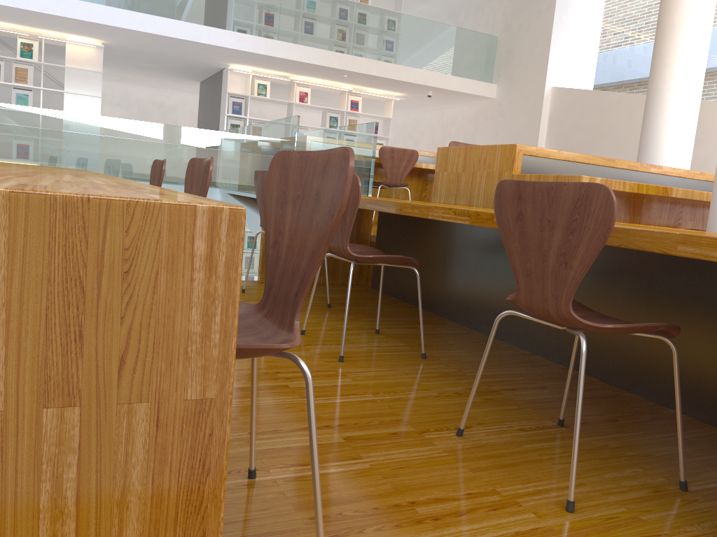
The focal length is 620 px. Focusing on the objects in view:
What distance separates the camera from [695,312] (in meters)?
2.03

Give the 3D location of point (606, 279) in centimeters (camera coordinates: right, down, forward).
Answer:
(95, 4, 236)

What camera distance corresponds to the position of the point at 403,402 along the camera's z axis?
1908 millimetres

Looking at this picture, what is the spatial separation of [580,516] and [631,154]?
7.34 metres

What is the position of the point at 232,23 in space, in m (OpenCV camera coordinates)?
(-1.66, -3.24, 8.20)

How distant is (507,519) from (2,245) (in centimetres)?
113

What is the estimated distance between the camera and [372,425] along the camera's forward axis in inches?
66.7

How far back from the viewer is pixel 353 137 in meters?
4.54

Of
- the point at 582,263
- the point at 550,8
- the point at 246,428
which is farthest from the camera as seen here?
the point at 550,8

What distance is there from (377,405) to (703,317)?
1.10 meters

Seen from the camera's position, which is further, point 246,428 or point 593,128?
point 593,128

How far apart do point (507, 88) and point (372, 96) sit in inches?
88.5

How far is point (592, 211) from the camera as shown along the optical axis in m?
1.29

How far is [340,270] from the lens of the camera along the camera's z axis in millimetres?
4166

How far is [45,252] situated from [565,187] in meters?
1.15

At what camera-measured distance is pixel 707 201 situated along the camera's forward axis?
10.5ft

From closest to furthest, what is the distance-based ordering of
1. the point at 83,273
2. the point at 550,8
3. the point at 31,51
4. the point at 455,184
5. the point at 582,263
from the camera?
the point at 83,273 < the point at 582,263 < the point at 455,184 < the point at 31,51 < the point at 550,8

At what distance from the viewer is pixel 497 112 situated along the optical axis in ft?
32.7

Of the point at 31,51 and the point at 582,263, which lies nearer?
the point at 582,263

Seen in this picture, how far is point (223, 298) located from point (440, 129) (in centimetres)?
1159

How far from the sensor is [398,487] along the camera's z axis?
135 cm

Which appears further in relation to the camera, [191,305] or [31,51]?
[31,51]

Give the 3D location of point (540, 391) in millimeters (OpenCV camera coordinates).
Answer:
(636, 428, 2165)
